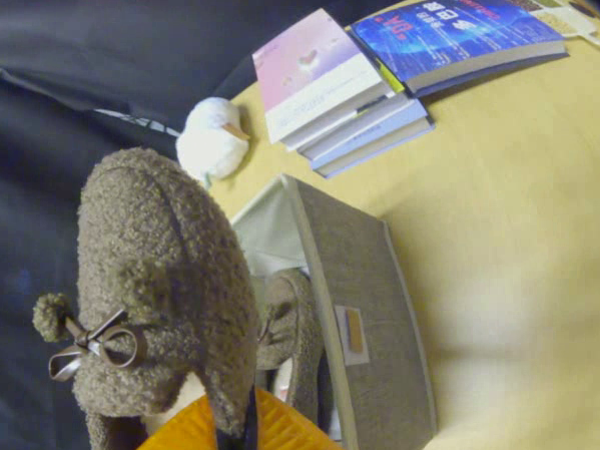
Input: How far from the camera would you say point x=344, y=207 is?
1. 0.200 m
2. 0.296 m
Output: 2.
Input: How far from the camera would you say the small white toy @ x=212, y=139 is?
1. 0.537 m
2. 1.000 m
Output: 1.
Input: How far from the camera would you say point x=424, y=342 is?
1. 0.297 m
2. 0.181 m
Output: 1.
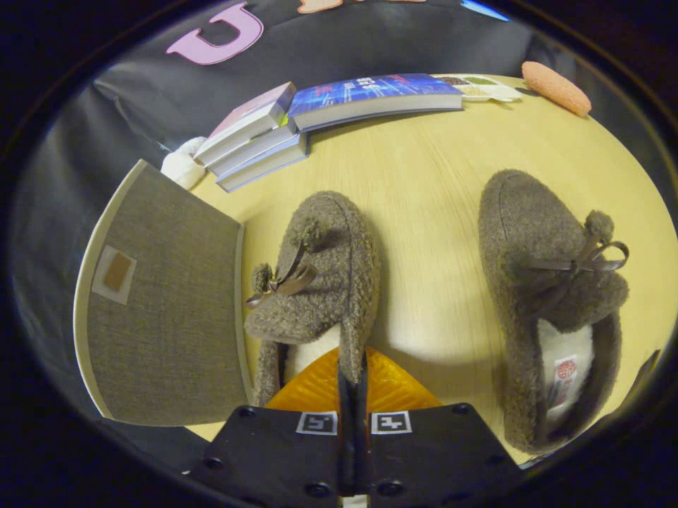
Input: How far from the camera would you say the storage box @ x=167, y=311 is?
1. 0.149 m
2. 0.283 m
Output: 1.
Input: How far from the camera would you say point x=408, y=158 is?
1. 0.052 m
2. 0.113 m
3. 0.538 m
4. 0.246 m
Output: 4.
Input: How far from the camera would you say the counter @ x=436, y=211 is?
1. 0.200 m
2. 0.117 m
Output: 1.
